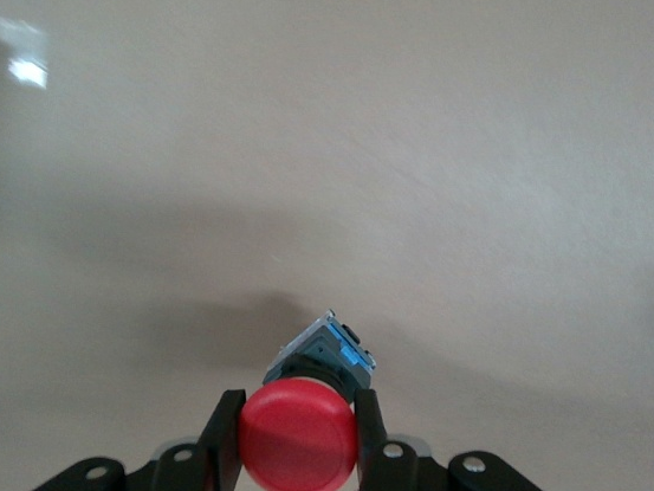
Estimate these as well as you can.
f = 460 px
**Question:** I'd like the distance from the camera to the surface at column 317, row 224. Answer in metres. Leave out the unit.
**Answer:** 0.244

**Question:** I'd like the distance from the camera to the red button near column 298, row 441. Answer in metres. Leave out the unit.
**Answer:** 0.134

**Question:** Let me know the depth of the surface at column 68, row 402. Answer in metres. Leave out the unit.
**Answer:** 0.252

